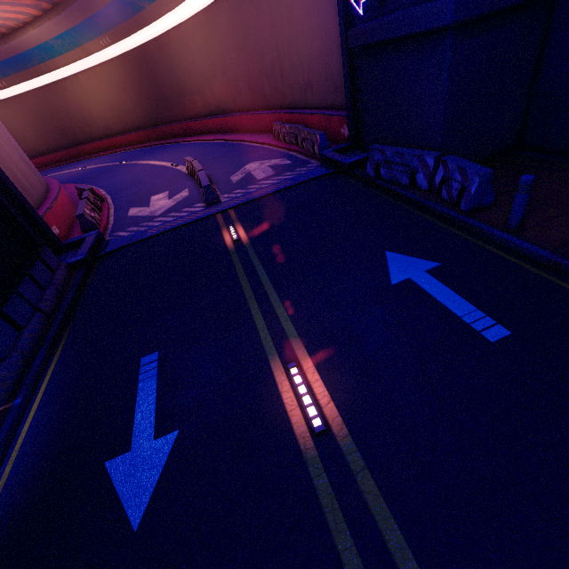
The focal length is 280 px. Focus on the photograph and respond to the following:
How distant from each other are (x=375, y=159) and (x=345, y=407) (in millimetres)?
8107

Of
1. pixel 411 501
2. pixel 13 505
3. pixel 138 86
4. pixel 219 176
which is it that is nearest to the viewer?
pixel 411 501

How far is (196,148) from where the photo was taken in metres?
22.6

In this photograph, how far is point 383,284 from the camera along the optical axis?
5.75 meters

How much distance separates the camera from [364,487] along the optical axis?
3.26 metres

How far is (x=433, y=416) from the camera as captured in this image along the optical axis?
3.67 meters

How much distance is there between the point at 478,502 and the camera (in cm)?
294

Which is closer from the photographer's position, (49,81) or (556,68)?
(556,68)

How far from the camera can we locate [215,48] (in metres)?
20.7

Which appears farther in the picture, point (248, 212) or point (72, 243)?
point (72, 243)

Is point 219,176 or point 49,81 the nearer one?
point 219,176

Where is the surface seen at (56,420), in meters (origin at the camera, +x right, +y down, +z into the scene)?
(-4.04, 2.40, 5.04)

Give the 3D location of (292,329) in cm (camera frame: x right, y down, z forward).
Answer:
(14, 85, 539)

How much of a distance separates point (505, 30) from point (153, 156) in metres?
25.2

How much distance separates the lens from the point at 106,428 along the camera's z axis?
466 cm

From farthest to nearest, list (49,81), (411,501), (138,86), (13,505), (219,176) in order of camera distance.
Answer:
(49,81) → (138,86) → (219,176) → (13,505) → (411,501)

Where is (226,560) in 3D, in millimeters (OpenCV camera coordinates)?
(-624, 2960, 3051)

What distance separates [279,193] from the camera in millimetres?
10977

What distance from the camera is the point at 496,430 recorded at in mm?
3387

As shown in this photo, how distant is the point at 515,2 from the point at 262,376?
31.4 feet

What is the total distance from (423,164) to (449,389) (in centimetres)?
639

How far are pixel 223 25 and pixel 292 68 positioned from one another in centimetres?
757

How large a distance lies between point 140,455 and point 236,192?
1034cm
